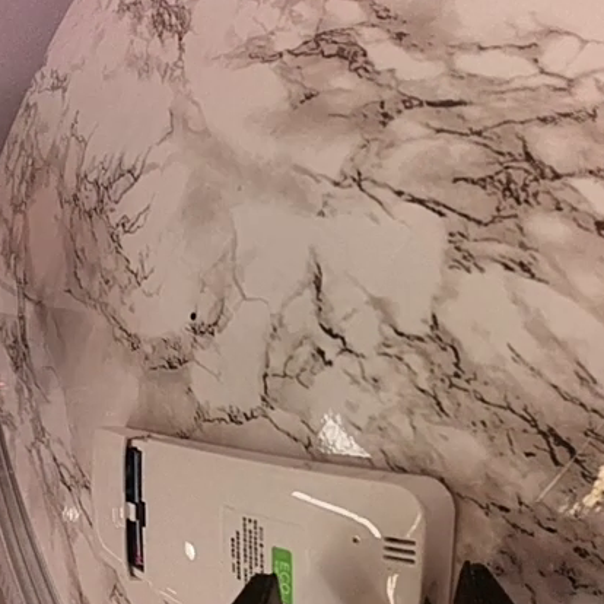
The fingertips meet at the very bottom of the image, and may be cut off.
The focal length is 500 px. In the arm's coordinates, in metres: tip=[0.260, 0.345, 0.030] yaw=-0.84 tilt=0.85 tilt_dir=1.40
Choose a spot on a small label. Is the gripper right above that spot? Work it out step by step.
Small label: at (283, 558)
Spot straight below the gripper: (376, 586)
Error right in the image ~ -0.027 m
Error up in the image ~ 0.003 m
Image right, in the arm's axes = (cos(yaw), sin(yaw)) = (cos(-0.84), sin(-0.84)) = (0.667, -0.745)
Image up, in the arm's axes = (-sin(yaw), cos(yaw)) = (0.745, 0.667)
Move = error right * image right + error up * image up = -0.027 * (0.667, -0.745) + 0.003 * (0.745, 0.667) = (-0.016, 0.022) m
Target = tip + move = (0.260, 0.345) + (-0.016, 0.022) = (0.244, 0.367) m
Distance to move = sqrt((-0.016)**2 + 0.022**2) = 0.027 m
Lined up (within 0.02 m)? 0.027 >= 0.02, so no
